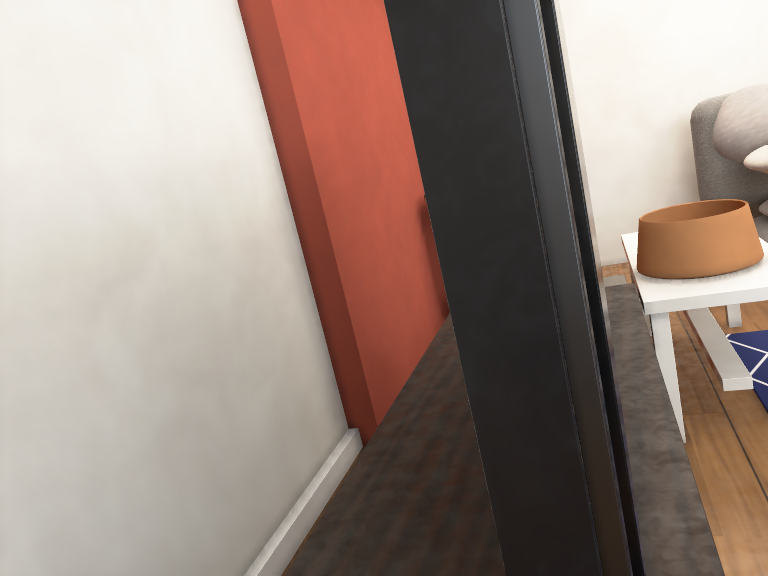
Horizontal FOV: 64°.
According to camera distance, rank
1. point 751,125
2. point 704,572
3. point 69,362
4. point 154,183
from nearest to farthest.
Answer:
point 704,572
point 69,362
point 154,183
point 751,125

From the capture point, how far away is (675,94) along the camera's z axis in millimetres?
3758

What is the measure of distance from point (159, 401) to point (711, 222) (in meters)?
1.630

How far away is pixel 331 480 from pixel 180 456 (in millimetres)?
733

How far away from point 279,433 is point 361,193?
3.508ft

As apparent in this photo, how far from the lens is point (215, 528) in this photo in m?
1.542

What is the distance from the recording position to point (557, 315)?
46.4cm

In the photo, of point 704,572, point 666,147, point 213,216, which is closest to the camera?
point 704,572

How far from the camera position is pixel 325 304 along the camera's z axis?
2.244 meters

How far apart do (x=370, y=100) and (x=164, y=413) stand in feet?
6.051

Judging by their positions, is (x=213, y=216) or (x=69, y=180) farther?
(x=213, y=216)

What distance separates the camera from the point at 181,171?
162.4 centimetres

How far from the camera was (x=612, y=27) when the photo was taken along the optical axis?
3759mm

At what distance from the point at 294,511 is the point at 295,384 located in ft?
1.290

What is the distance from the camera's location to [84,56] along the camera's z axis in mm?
1360

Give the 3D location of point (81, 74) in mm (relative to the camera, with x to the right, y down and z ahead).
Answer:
(-659, -465, 1344)

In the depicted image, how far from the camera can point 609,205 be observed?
159.03 inches

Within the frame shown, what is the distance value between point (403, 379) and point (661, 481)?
5.785 ft

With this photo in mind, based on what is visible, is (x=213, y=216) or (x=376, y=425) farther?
(x=376, y=425)

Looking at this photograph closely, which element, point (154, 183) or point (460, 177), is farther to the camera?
point (154, 183)

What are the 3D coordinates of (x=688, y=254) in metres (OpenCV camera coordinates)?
(0.932, -0.103, 1.888)

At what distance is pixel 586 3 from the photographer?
3.765 m

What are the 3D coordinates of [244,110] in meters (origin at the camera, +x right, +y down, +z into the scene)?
(-0.447, -0.568, 1.975)
